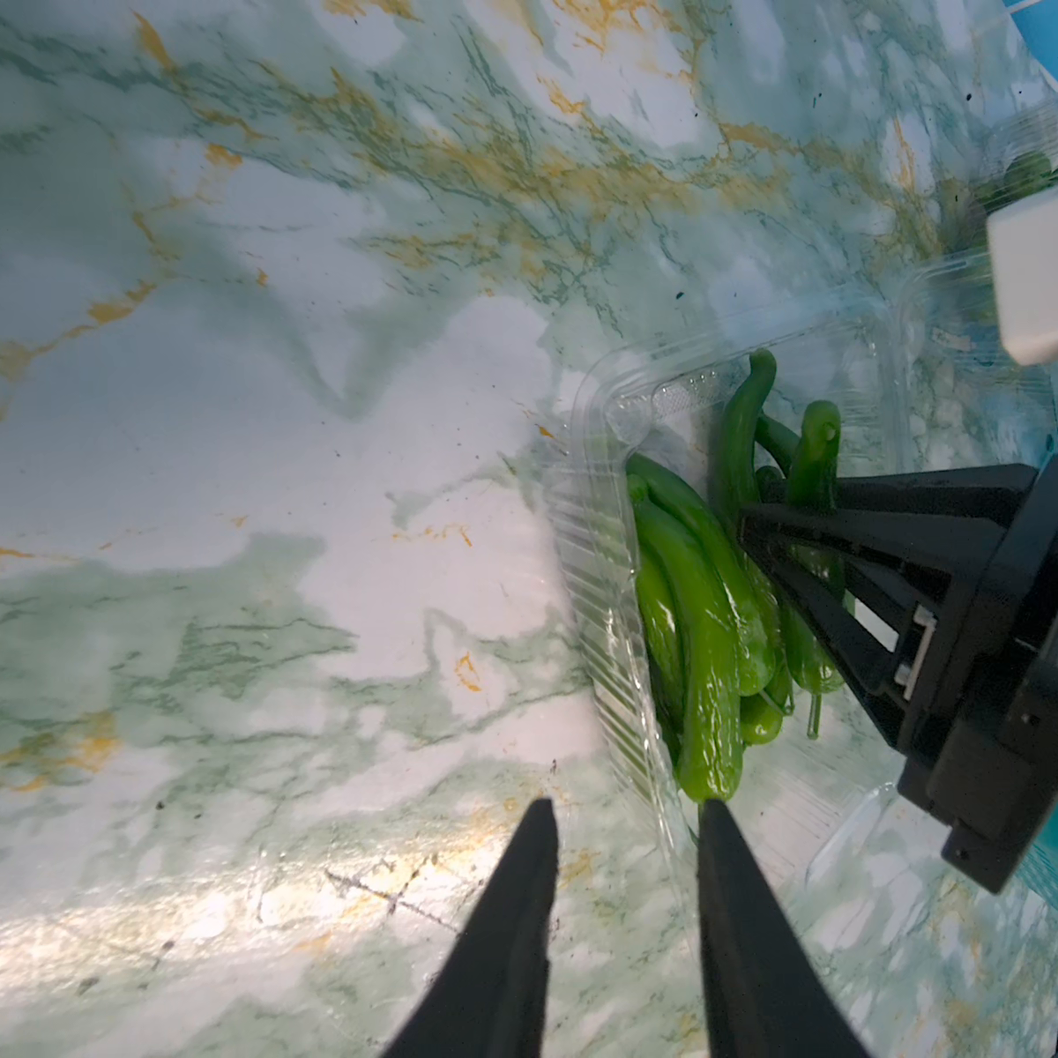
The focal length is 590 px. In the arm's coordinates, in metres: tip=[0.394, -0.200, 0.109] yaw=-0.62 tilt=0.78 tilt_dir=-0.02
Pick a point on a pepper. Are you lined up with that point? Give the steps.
Pepper: at (672, 494)
Where the gripper would land if lowered straight down: (408, 672)
Error right in the image ≈ 0.078 m
Error up in the image ≈ 0.046 m
Image right, in the arm's axes = (cos(yaw), sin(yaw)) = (cos(-0.62), sin(-0.62)) = (0.814, -0.581)
Image up, in the arm's axes = (-sin(yaw), cos(yaw)) = (0.581, 0.814)
Move = error right · image right + error up · image up = 0.078 · (0.814, -0.581) + 0.046 · (0.581, 0.814) = (0.090, -0.008) m
Goal = tip + move = (0.394, -0.200) + (0.090, -0.008) = (0.484, -0.208) m
Distance to move = √(0.090² + (-0.008)²) = 0.090 m
Lined up (within 0.02 m)? 0.090 ≥ 0.02, so no
